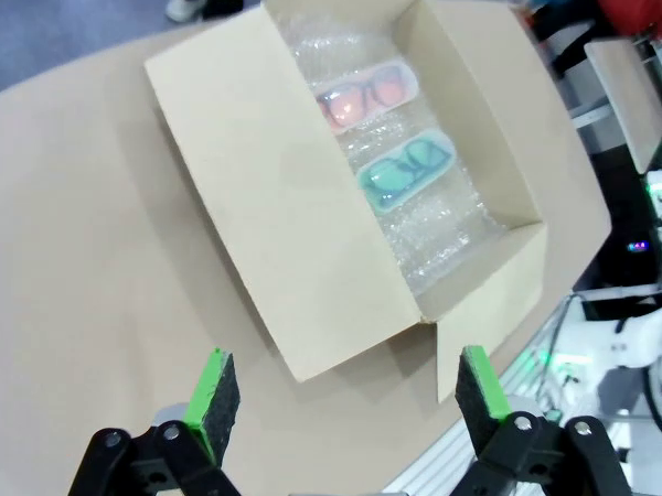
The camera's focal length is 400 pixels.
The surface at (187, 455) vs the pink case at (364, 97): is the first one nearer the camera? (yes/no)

Yes

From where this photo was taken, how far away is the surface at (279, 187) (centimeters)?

34.1

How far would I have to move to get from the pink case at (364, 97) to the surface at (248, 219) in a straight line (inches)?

8.8

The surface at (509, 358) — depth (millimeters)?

553

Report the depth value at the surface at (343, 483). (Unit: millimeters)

400

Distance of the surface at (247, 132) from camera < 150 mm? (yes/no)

No

